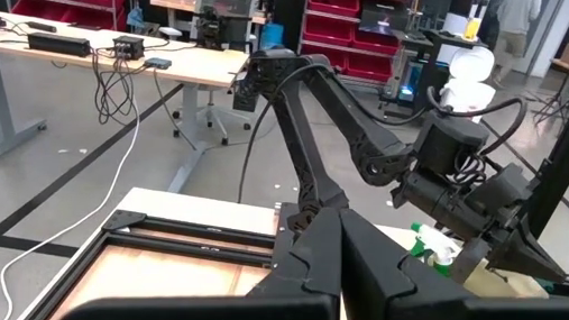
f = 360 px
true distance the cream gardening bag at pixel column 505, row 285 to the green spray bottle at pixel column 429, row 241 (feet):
0.5
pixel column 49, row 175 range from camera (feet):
7.5
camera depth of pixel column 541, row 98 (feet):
15.7
